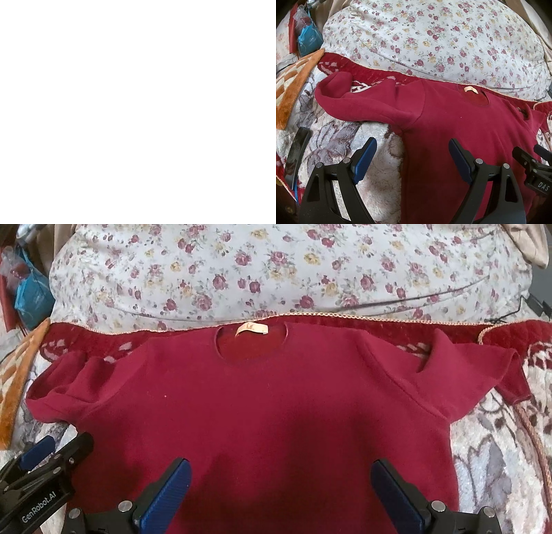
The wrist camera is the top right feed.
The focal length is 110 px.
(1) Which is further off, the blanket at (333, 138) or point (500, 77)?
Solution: point (500, 77)
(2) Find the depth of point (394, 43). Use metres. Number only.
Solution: 0.328
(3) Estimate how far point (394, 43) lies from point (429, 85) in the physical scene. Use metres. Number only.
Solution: 0.228
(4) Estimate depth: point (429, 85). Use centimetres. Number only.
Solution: 25.6
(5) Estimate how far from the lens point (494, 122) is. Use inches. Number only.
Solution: 7.2
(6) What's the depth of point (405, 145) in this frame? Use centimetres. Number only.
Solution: 13.7
